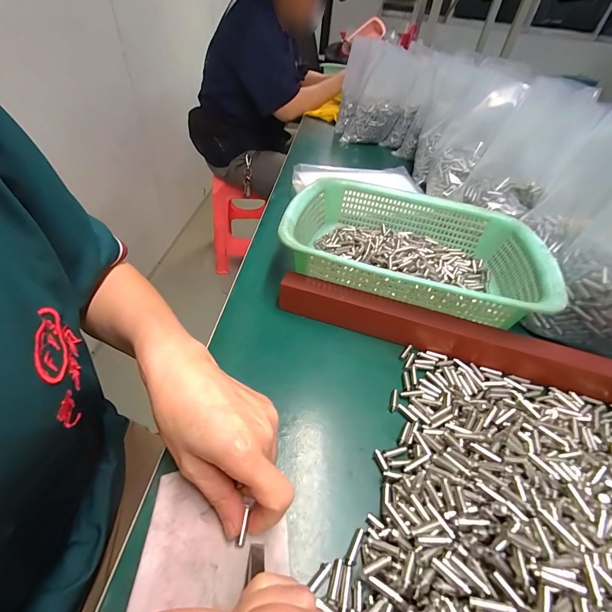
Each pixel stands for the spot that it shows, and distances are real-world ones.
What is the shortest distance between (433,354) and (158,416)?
0.260 meters

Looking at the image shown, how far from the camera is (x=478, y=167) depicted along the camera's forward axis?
1.622 feet

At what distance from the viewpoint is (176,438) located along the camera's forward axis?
0.184 m

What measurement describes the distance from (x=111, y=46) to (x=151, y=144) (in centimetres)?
38.1

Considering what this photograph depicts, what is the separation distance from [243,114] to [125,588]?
1.261m

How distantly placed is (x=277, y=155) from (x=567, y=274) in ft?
3.578

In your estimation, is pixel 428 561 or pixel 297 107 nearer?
pixel 428 561

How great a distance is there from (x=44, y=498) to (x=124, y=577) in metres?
0.067

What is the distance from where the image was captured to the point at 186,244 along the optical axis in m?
1.893

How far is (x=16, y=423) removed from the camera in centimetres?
14.3

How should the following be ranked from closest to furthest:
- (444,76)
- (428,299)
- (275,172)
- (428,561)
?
(428,561)
(428,299)
(444,76)
(275,172)

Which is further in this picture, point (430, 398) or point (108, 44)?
point (108, 44)

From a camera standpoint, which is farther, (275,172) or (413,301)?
(275,172)

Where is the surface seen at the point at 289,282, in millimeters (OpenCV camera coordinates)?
(-18, -25, 325)

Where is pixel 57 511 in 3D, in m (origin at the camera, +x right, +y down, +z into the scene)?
(-0.177, 0.146, 0.220)

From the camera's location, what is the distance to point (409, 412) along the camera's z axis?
0.268 meters

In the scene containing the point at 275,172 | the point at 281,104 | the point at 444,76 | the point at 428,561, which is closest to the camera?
the point at 428,561

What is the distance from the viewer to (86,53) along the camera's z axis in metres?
1.137

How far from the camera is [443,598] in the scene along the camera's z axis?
16.6cm

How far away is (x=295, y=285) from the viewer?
0.325 m

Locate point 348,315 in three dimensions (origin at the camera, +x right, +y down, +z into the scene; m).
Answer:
(0.045, 0.010, 0.327)

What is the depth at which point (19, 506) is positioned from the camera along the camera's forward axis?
15.8 centimetres

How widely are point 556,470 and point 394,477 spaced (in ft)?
0.374
